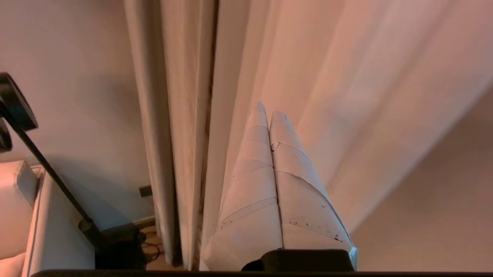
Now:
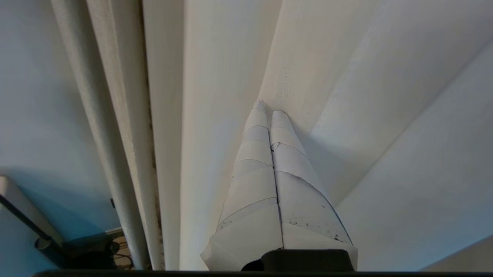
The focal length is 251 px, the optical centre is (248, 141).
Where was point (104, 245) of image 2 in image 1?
[132, 235]
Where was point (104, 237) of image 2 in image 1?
[131, 227]
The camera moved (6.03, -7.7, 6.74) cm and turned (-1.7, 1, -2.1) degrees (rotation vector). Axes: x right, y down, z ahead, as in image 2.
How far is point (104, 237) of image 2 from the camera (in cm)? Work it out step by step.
In image 1: (131, 227)
Lens distortion: small
Without the rotation = (131, 227) rotated by (1.7, -1, 2.1) degrees = (124, 215)
Shift in y = 215 - 237 = -22 px
Pixels from centre = 215 - 141 = 74 px
Depth = (focal length * move down - pixels from centre * move ahead) / shift = (251 * (-7.7) - 74 * 6.74) / (-22) = (-1932.7 - 498.76) / (-22) = -2431.46 / (-22) = 110.5 cm
